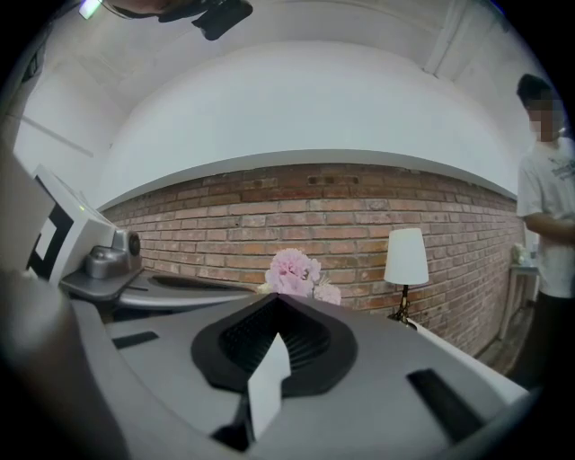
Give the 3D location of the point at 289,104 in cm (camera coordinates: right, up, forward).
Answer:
(3.4, 54.7, 46.8)

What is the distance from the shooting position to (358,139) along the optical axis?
0.414 metres

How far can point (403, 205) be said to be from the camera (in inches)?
19.29

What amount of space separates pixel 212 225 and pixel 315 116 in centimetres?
65.7

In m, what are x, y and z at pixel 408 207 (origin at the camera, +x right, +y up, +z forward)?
(0.577, 0.100, 0.485)

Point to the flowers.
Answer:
(295,270)

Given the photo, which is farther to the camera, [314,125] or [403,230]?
[314,125]

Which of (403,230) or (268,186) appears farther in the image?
(268,186)

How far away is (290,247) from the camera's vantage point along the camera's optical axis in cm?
53.4

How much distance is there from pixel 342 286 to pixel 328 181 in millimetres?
434

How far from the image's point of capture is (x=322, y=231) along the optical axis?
0.526 m

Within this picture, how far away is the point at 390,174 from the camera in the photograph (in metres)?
0.514

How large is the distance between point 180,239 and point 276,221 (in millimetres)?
520

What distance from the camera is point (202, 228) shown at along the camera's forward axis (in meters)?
0.602

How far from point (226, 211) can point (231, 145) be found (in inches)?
11.15

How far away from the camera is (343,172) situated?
0.545 m

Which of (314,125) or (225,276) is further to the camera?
(225,276)

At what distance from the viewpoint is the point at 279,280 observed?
167mm
